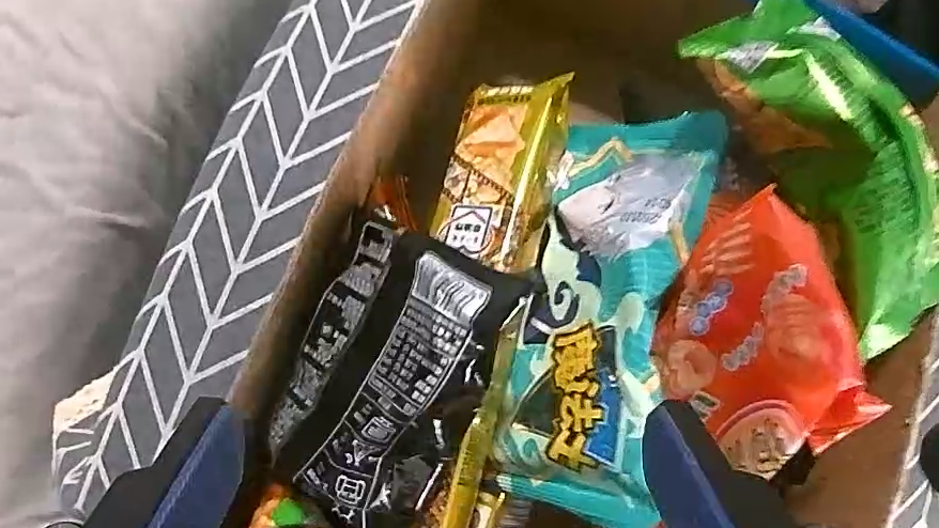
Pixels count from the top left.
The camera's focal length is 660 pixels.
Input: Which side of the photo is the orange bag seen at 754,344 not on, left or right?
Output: left
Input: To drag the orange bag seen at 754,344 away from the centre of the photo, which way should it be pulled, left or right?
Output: right
